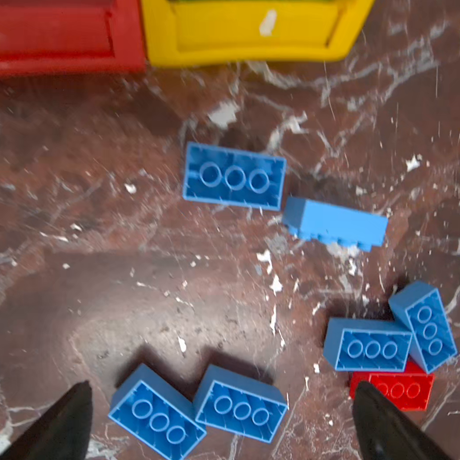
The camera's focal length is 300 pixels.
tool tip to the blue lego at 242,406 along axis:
8.5cm
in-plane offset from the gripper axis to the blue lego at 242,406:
right: 1.8cm, down: 12.5cm
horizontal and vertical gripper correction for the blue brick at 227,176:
right: 0.7cm, up: 3.0cm
